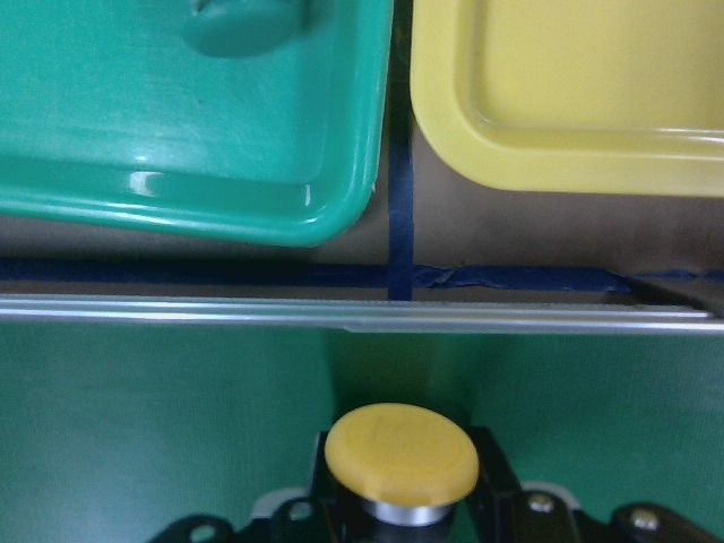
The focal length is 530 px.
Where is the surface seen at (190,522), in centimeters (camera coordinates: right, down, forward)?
(-3.5, 5.0, 10.4)

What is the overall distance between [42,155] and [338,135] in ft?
0.390

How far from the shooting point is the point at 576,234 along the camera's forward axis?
0.211 metres

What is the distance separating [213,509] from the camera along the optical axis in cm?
16.2

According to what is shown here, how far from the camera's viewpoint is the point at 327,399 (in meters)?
0.154

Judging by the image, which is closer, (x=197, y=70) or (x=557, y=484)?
(x=557, y=484)

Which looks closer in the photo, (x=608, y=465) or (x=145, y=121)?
(x=608, y=465)

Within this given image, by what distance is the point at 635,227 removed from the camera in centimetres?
21.0

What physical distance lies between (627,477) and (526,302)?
78mm

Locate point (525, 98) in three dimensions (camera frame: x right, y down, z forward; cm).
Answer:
(6.1, -6.5, 19.9)

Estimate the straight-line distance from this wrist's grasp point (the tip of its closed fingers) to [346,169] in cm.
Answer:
9.8

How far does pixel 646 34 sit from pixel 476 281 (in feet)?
0.364

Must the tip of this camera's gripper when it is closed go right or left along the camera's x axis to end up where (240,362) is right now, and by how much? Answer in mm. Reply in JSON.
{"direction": "left", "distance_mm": 48}

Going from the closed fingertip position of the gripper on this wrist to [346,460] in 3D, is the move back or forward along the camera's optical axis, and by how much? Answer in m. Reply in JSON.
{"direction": "back", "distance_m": 0.031}

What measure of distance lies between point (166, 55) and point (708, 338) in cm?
20.6

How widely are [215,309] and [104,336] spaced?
0.033m

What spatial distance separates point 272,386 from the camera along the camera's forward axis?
15.4cm

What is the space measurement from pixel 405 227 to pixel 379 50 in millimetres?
68

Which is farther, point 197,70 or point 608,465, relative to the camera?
point 197,70

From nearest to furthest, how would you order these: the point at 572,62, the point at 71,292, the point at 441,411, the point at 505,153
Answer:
the point at 441,411 < the point at 505,153 < the point at 572,62 < the point at 71,292

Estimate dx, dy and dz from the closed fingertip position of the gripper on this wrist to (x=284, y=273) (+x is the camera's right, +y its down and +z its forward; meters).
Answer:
(-0.045, -0.057, 0.057)

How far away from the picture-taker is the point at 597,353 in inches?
5.85

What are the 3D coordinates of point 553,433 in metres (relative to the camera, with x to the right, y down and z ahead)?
(0.055, 0.047, 0.153)

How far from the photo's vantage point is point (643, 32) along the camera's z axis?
194mm

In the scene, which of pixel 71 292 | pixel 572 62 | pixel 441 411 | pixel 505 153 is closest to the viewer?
pixel 441 411

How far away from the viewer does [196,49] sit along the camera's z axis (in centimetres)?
18.2

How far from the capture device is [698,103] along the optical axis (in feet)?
0.650
